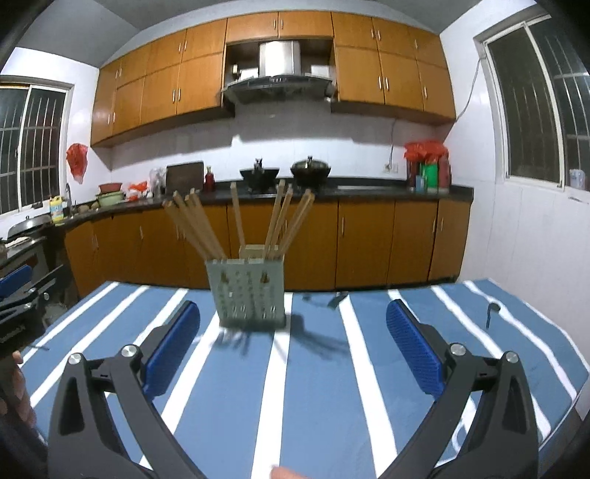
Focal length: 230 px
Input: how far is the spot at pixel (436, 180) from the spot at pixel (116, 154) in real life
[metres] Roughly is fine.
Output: roughly 3.40 metres
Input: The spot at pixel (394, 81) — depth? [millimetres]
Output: 1374 millimetres or so.
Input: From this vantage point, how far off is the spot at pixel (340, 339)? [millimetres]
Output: Roughly 366 millimetres.
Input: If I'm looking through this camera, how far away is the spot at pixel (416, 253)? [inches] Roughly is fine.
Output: 61 inches or so.
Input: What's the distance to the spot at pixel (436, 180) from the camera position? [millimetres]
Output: Somewhere near 1704 millimetres.
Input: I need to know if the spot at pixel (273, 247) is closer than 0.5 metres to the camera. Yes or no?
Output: yes
